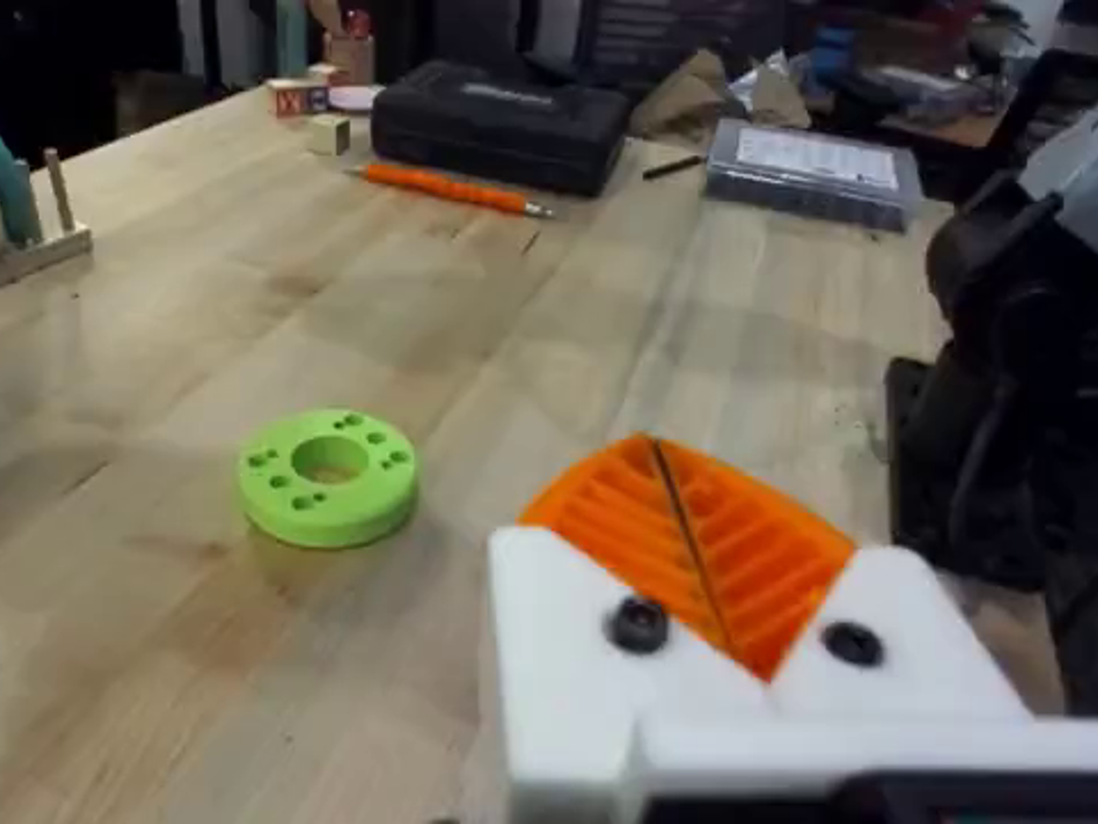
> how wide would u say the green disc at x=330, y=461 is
8.5 centimetres.
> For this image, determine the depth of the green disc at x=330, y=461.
42.6 centimetres.
